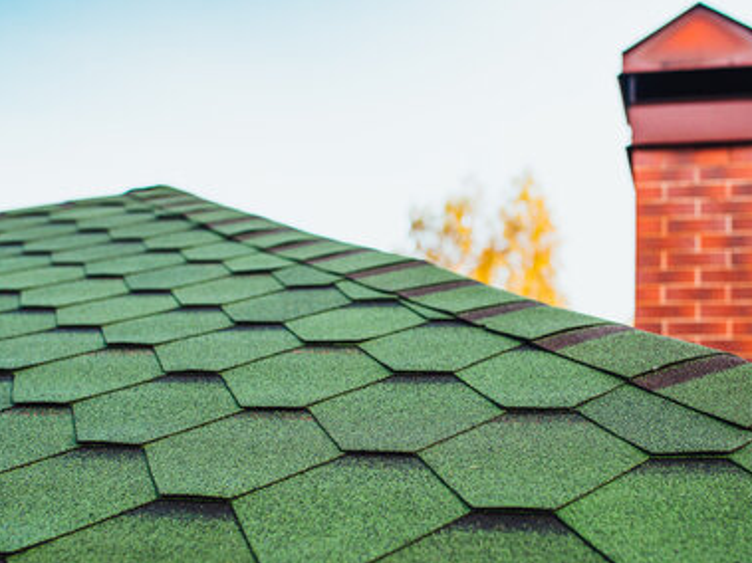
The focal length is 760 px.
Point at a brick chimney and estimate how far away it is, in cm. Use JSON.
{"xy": [703, 179], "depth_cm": 297.6}
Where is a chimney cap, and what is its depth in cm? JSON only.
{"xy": [701, 44], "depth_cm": 303.5}
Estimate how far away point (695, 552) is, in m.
1.228
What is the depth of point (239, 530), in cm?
133.6
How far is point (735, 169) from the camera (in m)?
2.962
